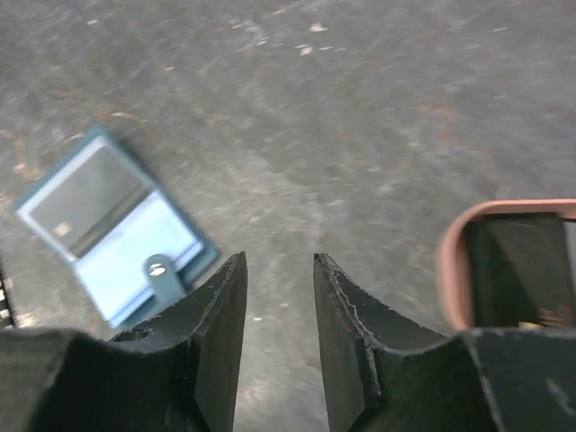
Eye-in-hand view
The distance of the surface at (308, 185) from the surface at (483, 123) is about 6 in.
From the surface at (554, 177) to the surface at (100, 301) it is 14 in.
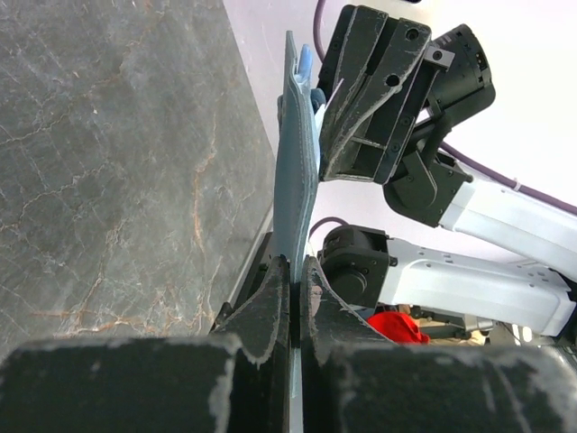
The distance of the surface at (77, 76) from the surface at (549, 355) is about 11 in.
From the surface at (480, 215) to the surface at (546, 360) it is 15 in.
